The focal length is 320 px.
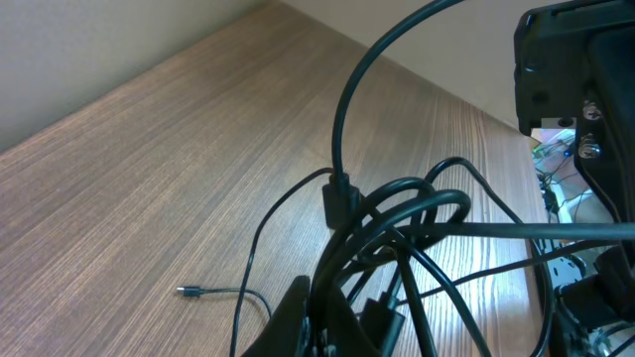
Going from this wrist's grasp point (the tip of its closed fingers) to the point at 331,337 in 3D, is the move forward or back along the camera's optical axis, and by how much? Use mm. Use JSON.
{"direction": "back", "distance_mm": 35}

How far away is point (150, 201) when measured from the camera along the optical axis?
38.4 centimetres

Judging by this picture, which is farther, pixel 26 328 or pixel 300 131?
pixel 300 131

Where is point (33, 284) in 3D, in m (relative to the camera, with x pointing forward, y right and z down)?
(0.295, -0.263, 0.097)

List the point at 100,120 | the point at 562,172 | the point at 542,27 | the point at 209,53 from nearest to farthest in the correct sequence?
the point at 542,27
the point at 100,120
the point at 209,53
the point at 562,172

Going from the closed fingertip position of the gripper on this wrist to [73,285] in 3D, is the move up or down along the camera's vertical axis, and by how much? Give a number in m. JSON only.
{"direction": "down", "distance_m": 0.068}

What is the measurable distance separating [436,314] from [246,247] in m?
0.265

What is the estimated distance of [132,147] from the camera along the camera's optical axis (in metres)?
0.422

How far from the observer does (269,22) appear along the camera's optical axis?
76.6 cm

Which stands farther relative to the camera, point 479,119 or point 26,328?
point 479,119

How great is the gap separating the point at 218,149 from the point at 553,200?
2.597 metres

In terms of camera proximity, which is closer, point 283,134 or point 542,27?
point 542,27

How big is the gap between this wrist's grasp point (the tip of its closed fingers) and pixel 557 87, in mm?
133

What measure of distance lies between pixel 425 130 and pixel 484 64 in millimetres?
271

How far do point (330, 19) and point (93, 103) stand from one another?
63.2 cm

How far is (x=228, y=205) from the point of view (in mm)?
420

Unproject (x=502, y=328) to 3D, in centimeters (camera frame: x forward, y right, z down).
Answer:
(45.0, 26.1, 21.1)

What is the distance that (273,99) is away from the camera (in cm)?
58.9

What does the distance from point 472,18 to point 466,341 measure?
69.3 cm

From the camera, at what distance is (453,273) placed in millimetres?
481

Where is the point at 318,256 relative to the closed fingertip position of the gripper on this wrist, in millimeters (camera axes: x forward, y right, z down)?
(324, 2, 66)

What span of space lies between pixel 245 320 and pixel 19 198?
27.1 cm

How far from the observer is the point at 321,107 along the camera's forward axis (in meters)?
0.626

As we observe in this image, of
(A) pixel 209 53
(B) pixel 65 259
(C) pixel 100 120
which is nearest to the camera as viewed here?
(B) pixel 65 259

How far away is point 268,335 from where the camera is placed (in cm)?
6.1

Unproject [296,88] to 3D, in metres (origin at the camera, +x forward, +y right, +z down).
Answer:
(0.636, -0.043, -0.179)

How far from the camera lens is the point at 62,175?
0.366m
